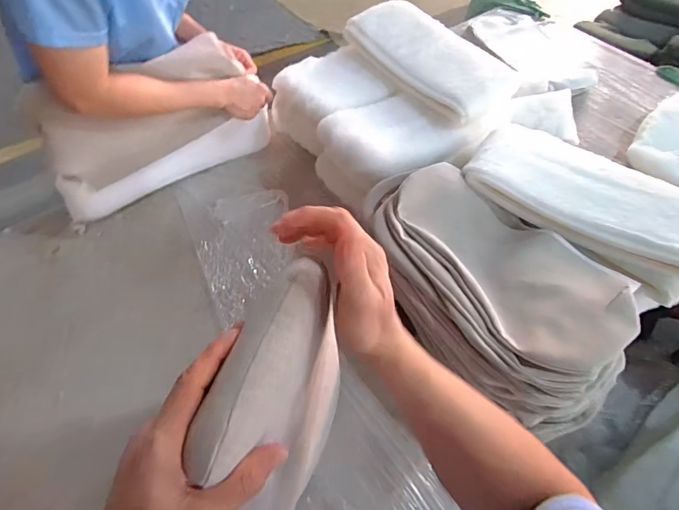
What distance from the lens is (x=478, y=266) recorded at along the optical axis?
2.372ft

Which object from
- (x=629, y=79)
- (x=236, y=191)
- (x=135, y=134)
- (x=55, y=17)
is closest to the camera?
(x=55, y=17)

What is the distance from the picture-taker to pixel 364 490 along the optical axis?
659mm

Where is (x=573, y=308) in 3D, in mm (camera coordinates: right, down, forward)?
(368, 83, 622)

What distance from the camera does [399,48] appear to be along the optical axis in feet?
3.242

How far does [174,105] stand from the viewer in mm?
844

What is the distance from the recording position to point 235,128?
101.0cm

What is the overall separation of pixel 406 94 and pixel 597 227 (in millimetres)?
529

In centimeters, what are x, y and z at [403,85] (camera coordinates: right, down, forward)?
(16.1, -42.0, 97.9)

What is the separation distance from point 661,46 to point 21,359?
105.16 inches

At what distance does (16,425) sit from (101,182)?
442 millimetres

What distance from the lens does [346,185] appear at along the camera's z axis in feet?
2.994

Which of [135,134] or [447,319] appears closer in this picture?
[447,319]

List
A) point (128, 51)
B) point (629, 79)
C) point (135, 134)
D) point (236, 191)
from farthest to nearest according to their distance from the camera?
point (629, 79) → point (236, 191) → point (135, 134) → point (128, 51)

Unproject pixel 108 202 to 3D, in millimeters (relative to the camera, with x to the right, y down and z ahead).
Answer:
(-483, -115, 912)

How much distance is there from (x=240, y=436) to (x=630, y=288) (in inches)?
24.97

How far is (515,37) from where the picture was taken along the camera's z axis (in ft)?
4.311

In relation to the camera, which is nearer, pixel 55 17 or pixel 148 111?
pixel 55 17

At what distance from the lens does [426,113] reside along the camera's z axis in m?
0.941

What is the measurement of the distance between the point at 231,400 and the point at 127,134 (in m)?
0.725

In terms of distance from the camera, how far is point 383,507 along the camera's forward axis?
64.9cm

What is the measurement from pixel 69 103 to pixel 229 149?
0.360 meters

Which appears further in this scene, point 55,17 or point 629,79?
point 629,79
